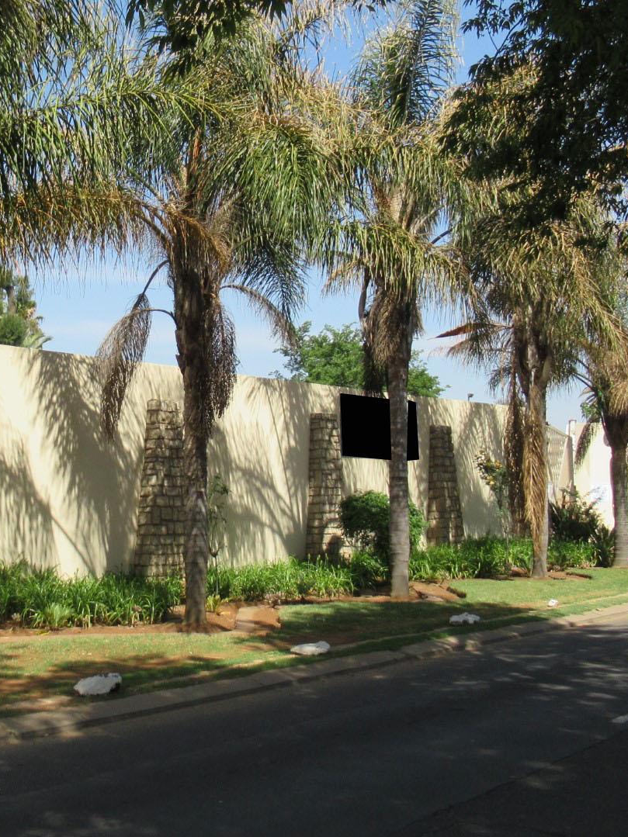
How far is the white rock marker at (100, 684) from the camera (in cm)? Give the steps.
Edges: (73, 689), (122, 681)
True span across the line of sight ≈ 43.5 cm
Span in the image = √((122 − 73)² + (689 − 681)²) = 50 px
Focal length ≈ 1070 px
Distance = focal length × true span ÷ span in the image = 1070 × 43.5 ÷ 50 = 930.9 cm
